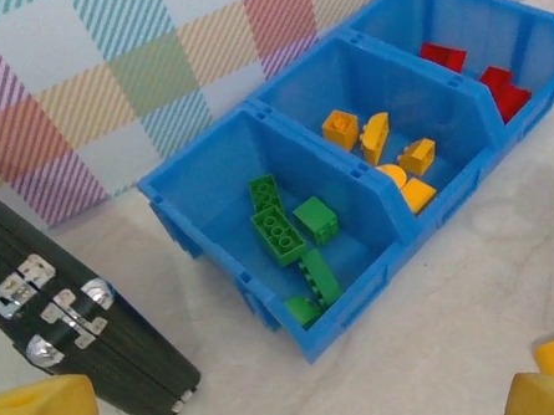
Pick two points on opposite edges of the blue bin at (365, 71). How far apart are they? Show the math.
Real size ≈ 24.6 cm
Edges: (298, 60), (452, 214)
Size in the image = √((452 − 298)² + (214 − 60)²) = 218 px
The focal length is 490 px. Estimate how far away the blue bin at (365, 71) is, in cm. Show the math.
Depth = focal length × real size / size in the image = 490 × 24.6 / 218 = 55.3 cm
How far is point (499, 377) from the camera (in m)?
0.44
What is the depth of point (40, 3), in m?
0.48
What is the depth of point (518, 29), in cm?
57.6
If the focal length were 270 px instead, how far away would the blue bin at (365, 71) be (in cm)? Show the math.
Depth = focal length × real size / size in the image = 270 × 24.6 / 218 = 30.5 cm
